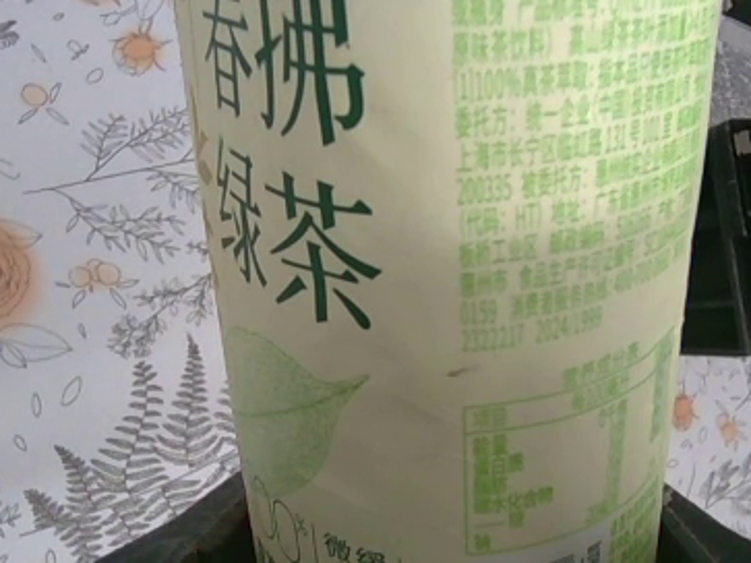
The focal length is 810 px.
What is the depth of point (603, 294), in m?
0.073
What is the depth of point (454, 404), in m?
0.073
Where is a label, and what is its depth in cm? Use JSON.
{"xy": [447, 73], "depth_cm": 6.0}
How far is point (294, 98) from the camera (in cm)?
6.4
